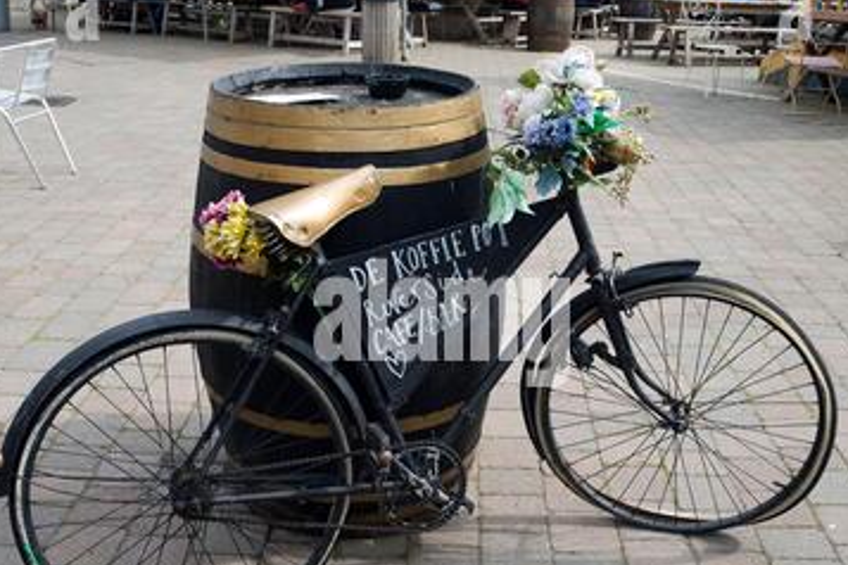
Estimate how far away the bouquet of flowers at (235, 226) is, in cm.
247.3
